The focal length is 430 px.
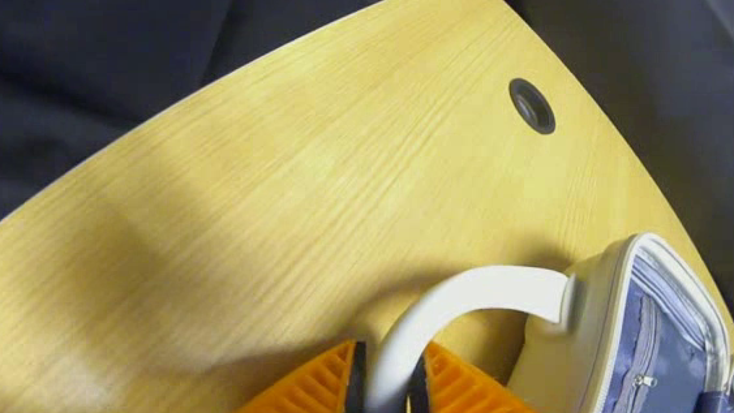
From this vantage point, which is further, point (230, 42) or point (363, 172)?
point (230, 42)

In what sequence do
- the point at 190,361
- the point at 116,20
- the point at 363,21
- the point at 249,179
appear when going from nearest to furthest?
1. the point at 190,361
2. the point at 249,179
3. the point at 363,21
4. the point at 116,20

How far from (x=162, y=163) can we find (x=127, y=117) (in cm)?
53.0

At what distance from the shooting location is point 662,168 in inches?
14.96

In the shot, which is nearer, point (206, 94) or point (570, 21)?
point (206, 94)

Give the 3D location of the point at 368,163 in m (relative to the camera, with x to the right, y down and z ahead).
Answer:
(0.000, -0.020, 0.172)

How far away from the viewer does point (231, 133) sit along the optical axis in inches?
5.54

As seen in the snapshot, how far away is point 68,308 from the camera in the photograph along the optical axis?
0.093 meters

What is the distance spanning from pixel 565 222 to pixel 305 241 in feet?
0.597

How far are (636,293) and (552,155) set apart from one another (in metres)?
0.131

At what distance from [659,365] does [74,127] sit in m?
0.743

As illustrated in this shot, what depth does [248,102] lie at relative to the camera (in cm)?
14.9

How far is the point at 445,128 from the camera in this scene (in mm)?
209

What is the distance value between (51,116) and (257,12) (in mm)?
374

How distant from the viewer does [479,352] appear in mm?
166

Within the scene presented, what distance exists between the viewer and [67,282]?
9.5 cm

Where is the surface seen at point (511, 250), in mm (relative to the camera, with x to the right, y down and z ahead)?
(75, 27, 206)

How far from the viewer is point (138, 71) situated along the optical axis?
466 mm

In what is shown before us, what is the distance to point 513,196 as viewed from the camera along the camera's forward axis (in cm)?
22.2

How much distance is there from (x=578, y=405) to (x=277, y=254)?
117mm

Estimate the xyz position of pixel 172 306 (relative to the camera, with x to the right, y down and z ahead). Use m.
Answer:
(-0.058, 0.035, 0.111)

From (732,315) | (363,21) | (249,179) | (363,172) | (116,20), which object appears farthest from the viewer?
(732,315)

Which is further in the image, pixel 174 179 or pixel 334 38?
pixel 334 38
